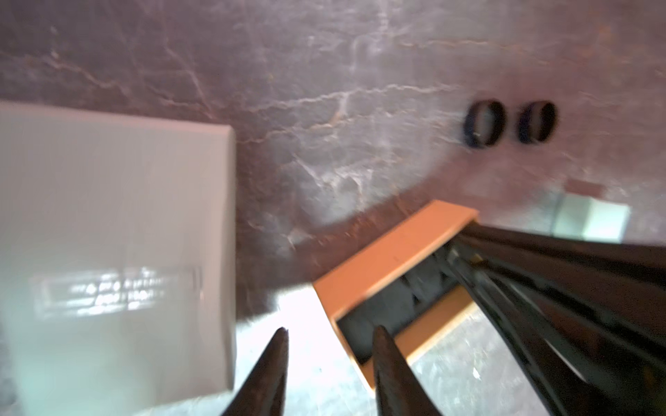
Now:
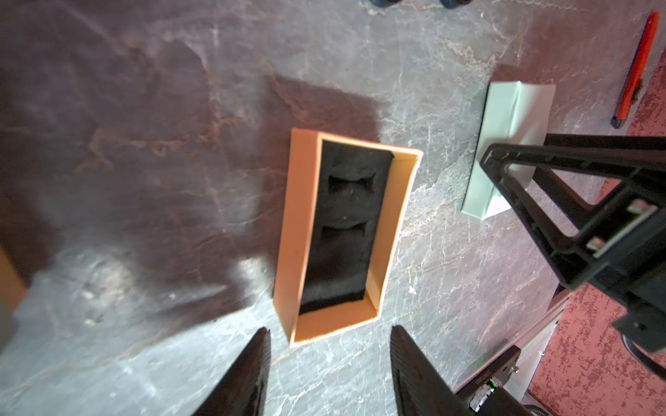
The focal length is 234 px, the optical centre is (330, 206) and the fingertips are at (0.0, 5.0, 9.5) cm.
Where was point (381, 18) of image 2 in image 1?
[474, 154]
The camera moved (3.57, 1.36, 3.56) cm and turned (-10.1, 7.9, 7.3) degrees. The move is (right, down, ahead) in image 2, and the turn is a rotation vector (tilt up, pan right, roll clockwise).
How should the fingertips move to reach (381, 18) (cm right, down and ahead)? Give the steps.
Match in image 1: (474, 154)
Lens distortion: small, but non-square pixels can throw off triangulation
Depth by eye ≈ 9.6 cm
Right of the camera ≈ 2.1 cm
Down from the camera ≈ -7.2 cm
From the fingertips = (right, down, depth) - fingertips = (2.1, -7.2, 9.6) - (0.0, 5.0, 9.5) = (2.1, -12.2, 0.1) cm
Between the fingers? no
